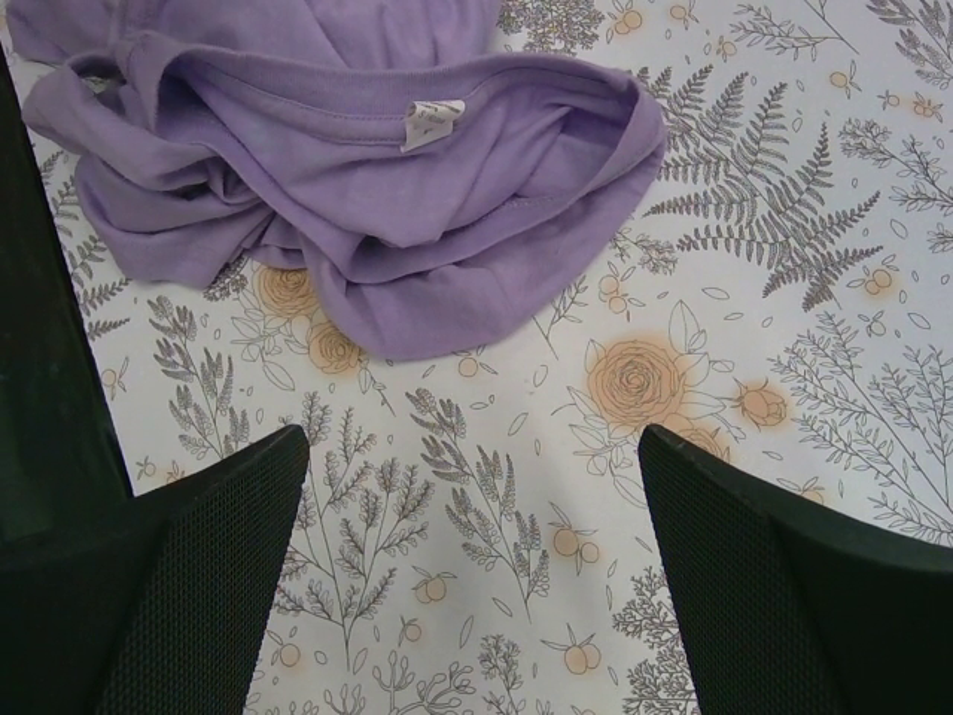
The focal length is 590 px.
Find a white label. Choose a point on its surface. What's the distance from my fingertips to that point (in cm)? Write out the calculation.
Where the fingertips would meet: pixel (471, 439), depth ≈ 14.9 cm
White label: pixel (428, 122), depth ≈ 22.7 cm
Forward = object depth - fingertip depth = 22.7 - 14.9 = 7.8 cm
Right of the fingertips ≈ -1.8 cm
Down from the fingertips ≈ -11.3 cm
Distance = sqrt(forward^2 + right^2 + down^2) = sqrt(7.8^2 + (-1.8)^2 + (-11.3)^2) = 13.8 cm
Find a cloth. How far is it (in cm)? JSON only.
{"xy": [243, 133], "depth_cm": 23.1}
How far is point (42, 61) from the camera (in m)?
0.330
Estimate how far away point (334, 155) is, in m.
0.230
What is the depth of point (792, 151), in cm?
28.5
